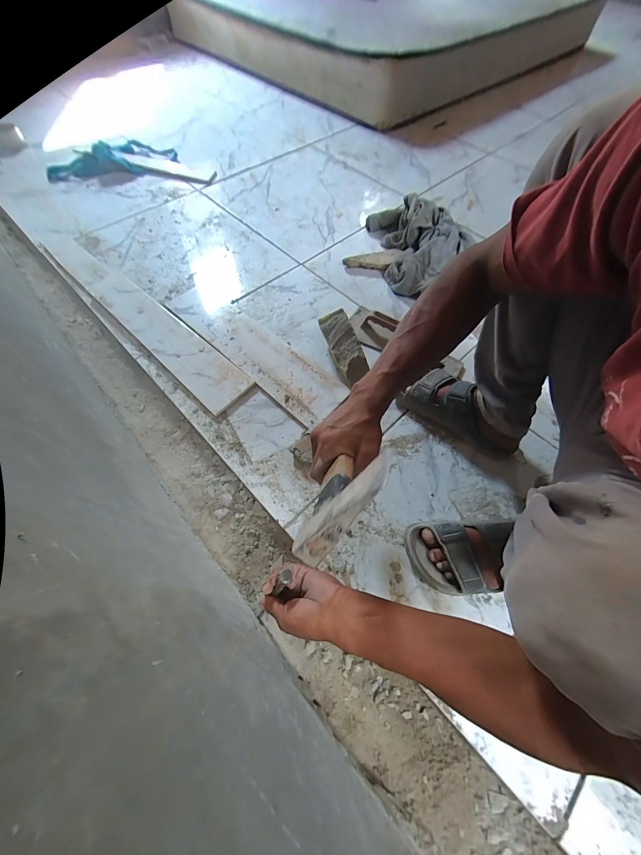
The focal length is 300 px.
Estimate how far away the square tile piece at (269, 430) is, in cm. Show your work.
Edges: (246, 397), (289, 448)
True size ≈ 13.4 cm
Apparent size = √((289 - 246)² + (448 - 397)²) = 67 px
Distance = focal length × true size / apparent size = 300 × 13.4 / 67 = 60.0 cm
